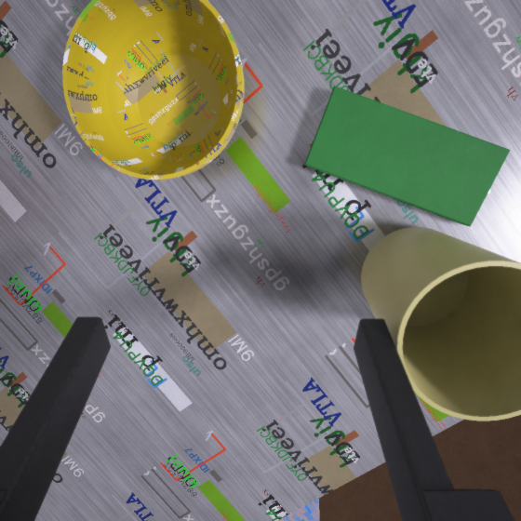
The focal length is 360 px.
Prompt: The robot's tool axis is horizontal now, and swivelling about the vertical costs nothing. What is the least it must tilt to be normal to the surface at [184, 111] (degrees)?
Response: 90

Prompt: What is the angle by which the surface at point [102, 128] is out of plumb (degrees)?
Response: 18

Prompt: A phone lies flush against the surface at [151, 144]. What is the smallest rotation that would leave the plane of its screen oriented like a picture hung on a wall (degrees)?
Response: 42

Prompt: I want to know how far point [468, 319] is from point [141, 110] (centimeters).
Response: 23

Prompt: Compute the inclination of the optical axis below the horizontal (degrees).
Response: 76

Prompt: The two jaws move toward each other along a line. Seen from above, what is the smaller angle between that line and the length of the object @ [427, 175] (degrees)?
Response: 20

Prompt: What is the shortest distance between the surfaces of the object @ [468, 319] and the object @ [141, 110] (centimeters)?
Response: 10

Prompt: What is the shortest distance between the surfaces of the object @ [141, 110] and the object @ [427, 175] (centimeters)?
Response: 4

